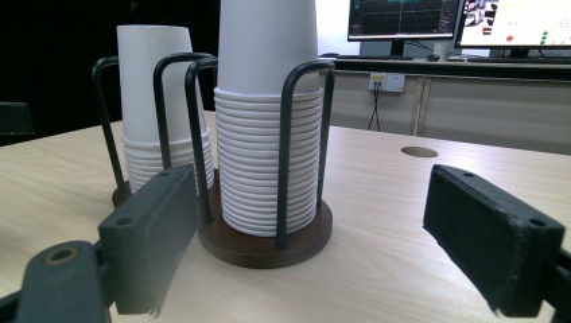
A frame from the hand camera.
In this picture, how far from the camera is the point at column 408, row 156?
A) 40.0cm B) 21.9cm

A

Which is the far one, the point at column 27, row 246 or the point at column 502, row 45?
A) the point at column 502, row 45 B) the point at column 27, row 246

A

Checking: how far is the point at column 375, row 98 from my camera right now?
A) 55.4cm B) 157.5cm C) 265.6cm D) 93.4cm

B

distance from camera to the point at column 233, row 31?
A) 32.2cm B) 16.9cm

B

